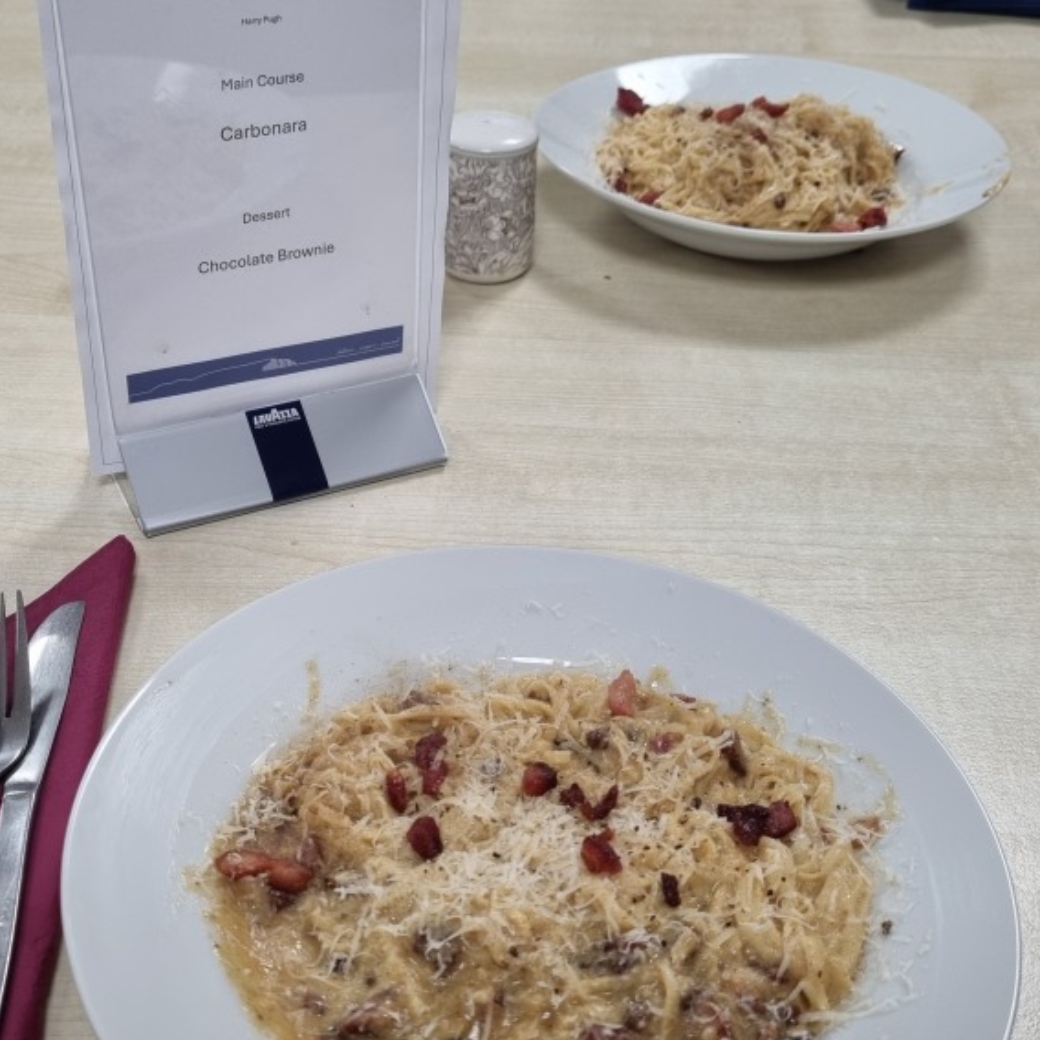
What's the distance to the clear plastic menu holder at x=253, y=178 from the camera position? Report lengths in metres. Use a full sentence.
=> The clear plastic menu holder at x=253, y=178 sits 0.823 metres from the camera.
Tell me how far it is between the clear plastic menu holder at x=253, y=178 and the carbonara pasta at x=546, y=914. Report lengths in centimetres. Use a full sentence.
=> The vector from the clear plastic menu holder at x=253, y=178 to the carbonara pasta at x=546, y=914 has a length of 31.0 centimetres.
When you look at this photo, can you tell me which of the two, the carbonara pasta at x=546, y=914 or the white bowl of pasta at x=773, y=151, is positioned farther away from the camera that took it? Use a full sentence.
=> Between the white bowl of pasta at x=773, y=151 and the carbonara pasta at x=546, y=914, the one that lies farther from the camera is the white bowl of pasta.
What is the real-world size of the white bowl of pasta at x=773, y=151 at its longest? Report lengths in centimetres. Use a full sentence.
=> At full length, the white bowl of pasta at x=773, y=151 measures close to 22.9 centimetres.
